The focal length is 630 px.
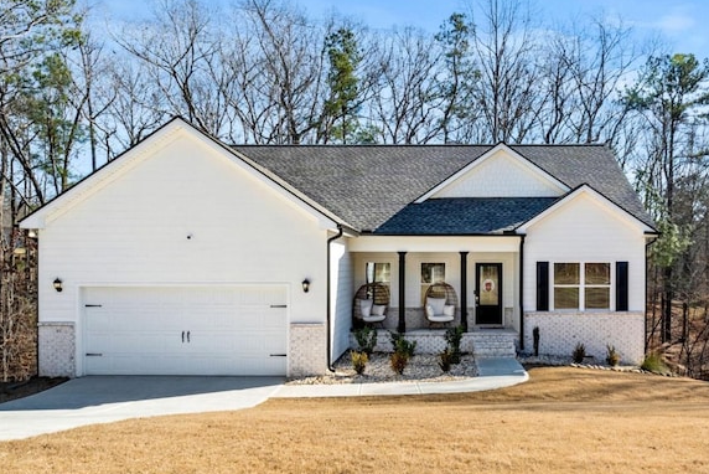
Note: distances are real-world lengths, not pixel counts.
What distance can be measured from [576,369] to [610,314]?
2455 millimetres

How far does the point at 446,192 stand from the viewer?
2026cm

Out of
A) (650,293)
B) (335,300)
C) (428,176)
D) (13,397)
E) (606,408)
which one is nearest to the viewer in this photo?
(606,408)

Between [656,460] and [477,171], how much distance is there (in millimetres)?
13971

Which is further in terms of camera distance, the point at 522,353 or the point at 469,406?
the point at 522,353

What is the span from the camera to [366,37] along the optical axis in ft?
122

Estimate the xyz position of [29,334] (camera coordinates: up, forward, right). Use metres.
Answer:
(-3.96, 25.36, -13.26)

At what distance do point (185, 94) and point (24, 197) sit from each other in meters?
9.93

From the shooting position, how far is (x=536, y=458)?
23.0ft

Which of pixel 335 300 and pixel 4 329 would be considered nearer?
pixel 335 300

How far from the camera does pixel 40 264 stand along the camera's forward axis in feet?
48.9

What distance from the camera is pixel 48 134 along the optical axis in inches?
1163

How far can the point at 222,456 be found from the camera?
280 inches

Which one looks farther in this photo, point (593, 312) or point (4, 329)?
point (4, 329)

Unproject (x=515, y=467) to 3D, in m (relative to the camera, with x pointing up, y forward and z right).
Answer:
(-2.46, 6.71, 1.72)

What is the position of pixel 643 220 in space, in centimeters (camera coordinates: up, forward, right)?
(47, 1792, 818)

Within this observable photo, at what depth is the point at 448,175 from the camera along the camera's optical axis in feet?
70.9

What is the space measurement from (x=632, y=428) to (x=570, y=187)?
12.3 metres

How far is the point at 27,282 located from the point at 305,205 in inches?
691

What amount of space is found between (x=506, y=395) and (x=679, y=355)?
19.1 m

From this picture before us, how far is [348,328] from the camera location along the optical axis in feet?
59.9

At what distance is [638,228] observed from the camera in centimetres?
1697

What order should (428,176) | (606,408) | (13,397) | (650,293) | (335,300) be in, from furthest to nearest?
(650,293), (428,176), (335,300), (13,397), (606,408)
